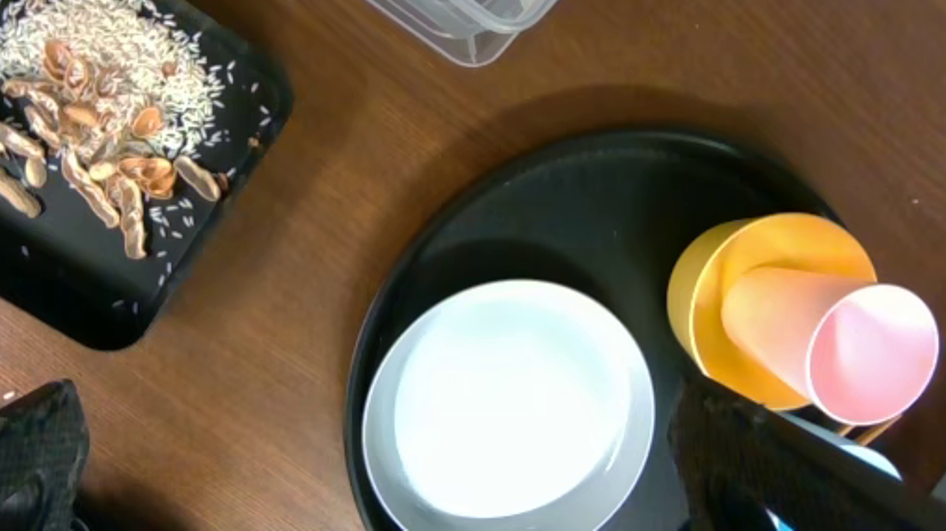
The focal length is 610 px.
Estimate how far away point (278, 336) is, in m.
0.374
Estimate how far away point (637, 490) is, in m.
0.409
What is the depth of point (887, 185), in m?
0.409
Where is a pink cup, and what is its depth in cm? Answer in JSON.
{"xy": [838, 332], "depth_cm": 31.7}
